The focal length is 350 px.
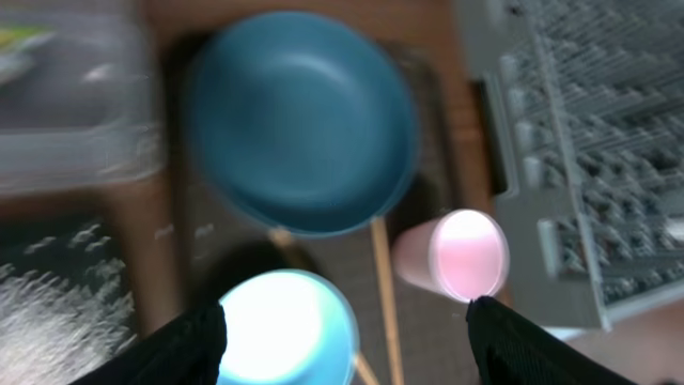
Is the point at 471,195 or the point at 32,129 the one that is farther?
the point at 471,195

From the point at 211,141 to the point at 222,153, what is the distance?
0.052 feet

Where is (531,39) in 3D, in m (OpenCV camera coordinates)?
(0.195, -0.160, 0.358)

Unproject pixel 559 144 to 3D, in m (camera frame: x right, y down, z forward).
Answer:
(0.212, -0.048, 0.341)

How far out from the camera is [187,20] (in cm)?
31.8

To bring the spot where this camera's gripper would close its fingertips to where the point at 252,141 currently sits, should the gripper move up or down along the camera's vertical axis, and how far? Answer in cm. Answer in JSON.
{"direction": "up", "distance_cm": 8.1}

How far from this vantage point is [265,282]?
27.5cm

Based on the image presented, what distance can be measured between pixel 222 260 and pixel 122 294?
76mm

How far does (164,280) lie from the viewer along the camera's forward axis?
0.902ft

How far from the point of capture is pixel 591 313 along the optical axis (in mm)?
323

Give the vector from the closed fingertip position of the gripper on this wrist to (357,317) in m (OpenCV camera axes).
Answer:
(0.013, 0.084, 0.234)

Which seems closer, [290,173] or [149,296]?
[149,296]

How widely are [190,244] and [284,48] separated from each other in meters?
0.196

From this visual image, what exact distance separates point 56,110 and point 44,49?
0.050 metres

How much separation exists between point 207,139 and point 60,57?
129 millimetres

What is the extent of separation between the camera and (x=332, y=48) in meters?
0.336

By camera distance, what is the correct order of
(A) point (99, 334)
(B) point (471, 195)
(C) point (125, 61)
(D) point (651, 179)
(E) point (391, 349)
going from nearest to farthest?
1. (A) point (99, 334)
2. (C) point (125, 61)
3. (E) point (391, 349)
4. (B) point (471, 195)
5. (D) point (651, 179)

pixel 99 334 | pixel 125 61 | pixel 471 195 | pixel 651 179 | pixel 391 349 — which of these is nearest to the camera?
pixel 99 334

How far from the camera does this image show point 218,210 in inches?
11.77

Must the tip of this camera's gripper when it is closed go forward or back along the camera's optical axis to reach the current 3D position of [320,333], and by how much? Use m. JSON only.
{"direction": "forward", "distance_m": 0.206}

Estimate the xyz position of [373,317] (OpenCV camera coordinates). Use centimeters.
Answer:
(2.8, 12.0, 33.6)

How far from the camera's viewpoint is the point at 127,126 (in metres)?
0.281

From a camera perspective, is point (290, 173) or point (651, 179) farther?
point (651, 179)

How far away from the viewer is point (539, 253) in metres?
0.366

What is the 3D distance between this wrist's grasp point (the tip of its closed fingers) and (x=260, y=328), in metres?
0.223

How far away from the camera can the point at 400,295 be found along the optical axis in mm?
351

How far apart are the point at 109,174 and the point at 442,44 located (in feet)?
1.286
